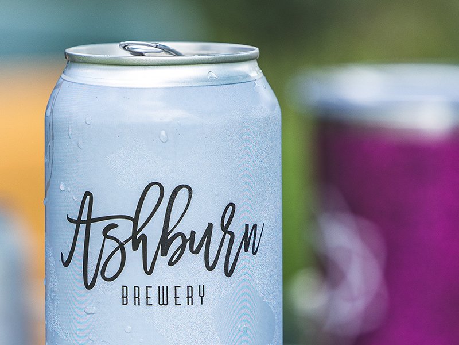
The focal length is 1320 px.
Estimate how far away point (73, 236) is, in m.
0.363
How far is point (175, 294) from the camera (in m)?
0.356
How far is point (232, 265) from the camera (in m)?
0.360
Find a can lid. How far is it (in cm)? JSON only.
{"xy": [160, 53], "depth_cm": 39.4}
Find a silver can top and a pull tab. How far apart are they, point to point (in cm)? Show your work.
Silver can top: pixel (160, 64), depth ≈ 35.6 cm
Pull tab: pixel (150, 49), depth ≈ 40.1 cm
Gap in the image plane ≈ 0.9 cm
Depth gap = 40.1 − 35.6 = 4.5 cm
Distance = √(gap in the image plane² + depth gap²) = √(0.9² + 4.5²) = 4.6 cm
